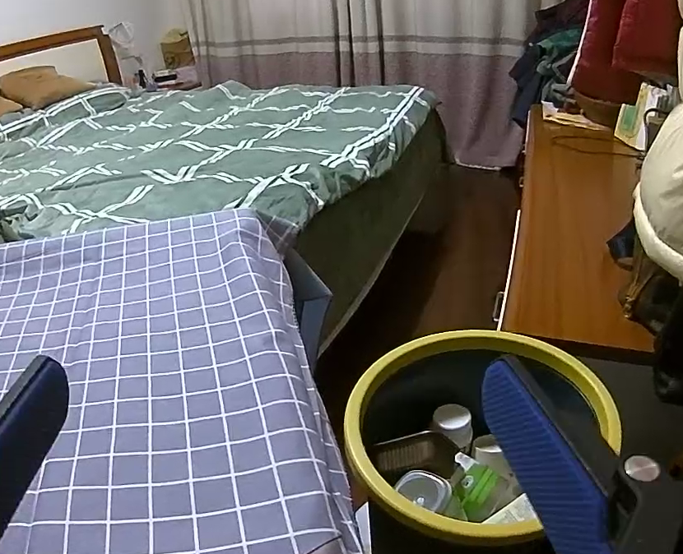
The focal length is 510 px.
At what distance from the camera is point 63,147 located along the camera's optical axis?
1.670 m

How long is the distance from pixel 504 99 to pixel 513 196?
0.573m

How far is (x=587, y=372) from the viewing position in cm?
42.4

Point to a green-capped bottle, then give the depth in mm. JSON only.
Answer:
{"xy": [477, 482], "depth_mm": 433}

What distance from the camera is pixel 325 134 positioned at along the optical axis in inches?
62.74

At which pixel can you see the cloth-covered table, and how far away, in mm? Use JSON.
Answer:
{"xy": [82, 309], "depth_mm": 450}

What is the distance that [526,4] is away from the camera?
2405 millimetres

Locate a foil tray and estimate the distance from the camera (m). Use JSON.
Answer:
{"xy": [407, 453], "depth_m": 0.408}

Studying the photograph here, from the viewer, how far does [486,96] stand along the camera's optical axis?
271.2cm

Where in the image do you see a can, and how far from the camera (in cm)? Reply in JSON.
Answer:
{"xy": [424, 491], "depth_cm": 37.8}

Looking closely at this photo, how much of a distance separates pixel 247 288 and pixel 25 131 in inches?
80.46

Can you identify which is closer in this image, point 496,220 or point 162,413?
point 162,413

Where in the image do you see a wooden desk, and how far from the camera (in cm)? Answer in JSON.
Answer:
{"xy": [568, 227], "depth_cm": 96.9}

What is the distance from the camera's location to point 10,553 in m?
0.221

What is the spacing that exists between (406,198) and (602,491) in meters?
1.736

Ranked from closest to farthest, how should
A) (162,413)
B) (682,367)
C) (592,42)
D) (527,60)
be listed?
(162,413) → (682,367) → (592,42) → (527,60)

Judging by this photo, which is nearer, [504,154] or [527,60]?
[527,60]

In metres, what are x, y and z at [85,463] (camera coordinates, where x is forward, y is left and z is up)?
(0.292, 0.165, -0.131)

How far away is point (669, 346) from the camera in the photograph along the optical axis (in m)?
0.431

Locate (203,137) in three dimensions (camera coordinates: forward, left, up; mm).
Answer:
(1645, 470, 477)

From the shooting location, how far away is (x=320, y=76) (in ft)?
9.969

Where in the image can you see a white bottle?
(453, 422)

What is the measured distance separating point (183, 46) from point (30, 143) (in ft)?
6.133
